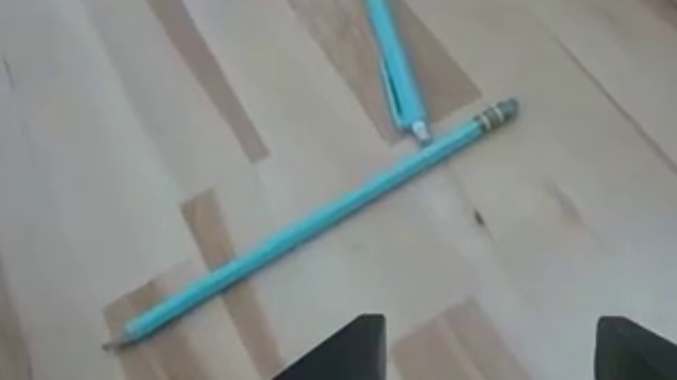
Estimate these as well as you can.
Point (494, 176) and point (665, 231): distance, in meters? about 0.069 m
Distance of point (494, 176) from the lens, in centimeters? about 27.4 cm
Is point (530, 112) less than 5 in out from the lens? no
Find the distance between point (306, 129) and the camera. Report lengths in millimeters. about 306 mm
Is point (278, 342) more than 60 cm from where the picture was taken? no
